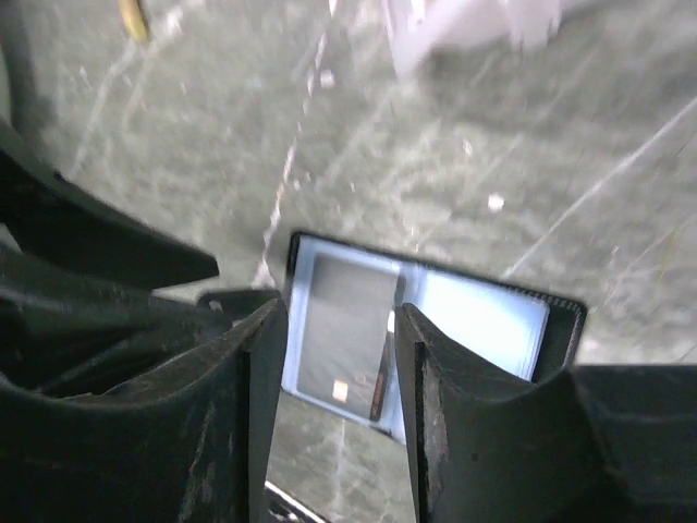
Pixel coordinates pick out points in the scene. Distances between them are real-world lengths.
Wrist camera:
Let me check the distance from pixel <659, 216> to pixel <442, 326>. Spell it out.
ten centimetres

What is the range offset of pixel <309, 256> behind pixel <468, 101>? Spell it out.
four centimetres

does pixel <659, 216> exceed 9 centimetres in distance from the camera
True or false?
true

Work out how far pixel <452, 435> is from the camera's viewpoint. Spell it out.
seven centimetres

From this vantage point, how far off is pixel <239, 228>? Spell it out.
twenty-seven centimetres

